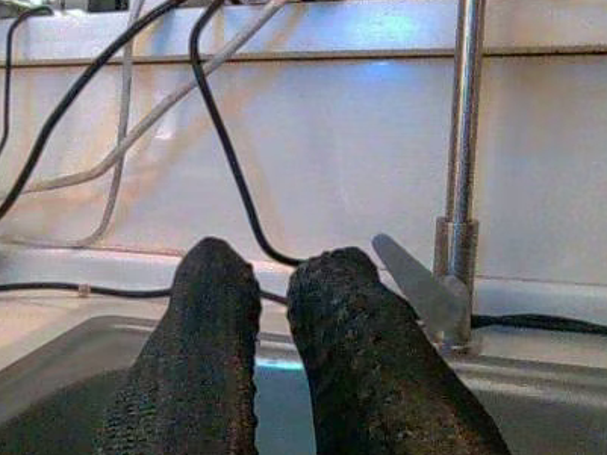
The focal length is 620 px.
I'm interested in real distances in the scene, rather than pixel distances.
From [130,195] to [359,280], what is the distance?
43.7 centimetres

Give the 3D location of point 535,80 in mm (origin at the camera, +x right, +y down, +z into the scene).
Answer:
(153, -98, 425)

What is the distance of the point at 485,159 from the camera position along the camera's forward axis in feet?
1.444

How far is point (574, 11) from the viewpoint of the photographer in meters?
0.392

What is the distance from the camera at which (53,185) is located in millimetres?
459

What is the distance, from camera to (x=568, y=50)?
410mm

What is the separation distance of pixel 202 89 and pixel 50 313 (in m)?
0.218

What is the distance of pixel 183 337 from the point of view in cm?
7.3

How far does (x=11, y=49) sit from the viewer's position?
0.480 meters

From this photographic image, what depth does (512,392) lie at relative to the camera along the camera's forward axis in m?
0.371

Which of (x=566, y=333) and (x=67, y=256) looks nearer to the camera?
(x=566, y=333)

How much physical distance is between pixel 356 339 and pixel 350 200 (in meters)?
0.389

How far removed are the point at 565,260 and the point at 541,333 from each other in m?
0.054

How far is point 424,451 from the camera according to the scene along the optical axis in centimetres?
6.2

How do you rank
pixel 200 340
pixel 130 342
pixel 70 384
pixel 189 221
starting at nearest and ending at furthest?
pixel 200 340 → pixel 70 384 → pixel 130 342 → pixel 189 221

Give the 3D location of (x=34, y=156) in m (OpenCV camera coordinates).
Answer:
(-0.197, -0.052, 0.425)

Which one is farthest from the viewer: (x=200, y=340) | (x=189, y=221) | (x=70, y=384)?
(x=189, y=221)

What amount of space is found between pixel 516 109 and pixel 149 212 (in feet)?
0.951

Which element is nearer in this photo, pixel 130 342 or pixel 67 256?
pixel 130 342

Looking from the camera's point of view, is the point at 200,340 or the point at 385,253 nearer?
the point at 200,340

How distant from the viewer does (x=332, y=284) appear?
90 mm

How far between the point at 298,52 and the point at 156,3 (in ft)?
0.380

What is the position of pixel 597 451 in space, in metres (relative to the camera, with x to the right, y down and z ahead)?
(0.163, 0.126, 0.360)
